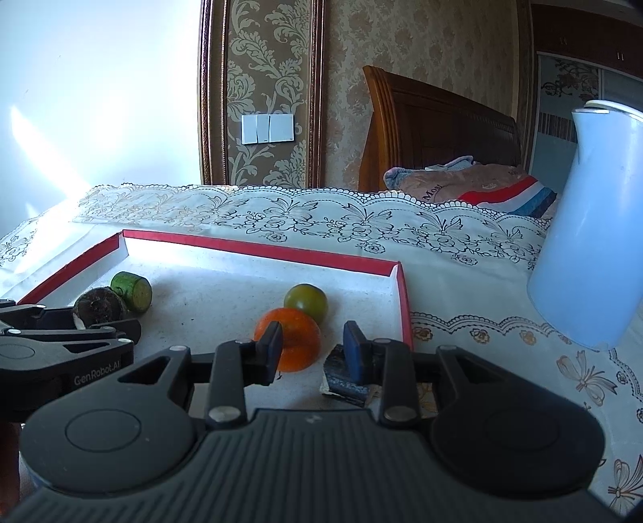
Compared with the spot at (179, 261), the spot at (262, 48) is farther from the lens by 16 inches.
The camera's distance to the spot at (131, 128) is greater than its distance to the spot at (302, 287) by 18 inches.
Along the camera's viewing axis, the spot at (395, 124) is 41 inches out.
Of the spot at (527, 214) and the spot at (225, 303), the camera is closer to the spot at (225, 303).
The spot at (302, 287) lies at a distance from the spot at (225, 303) of about 3 inches.
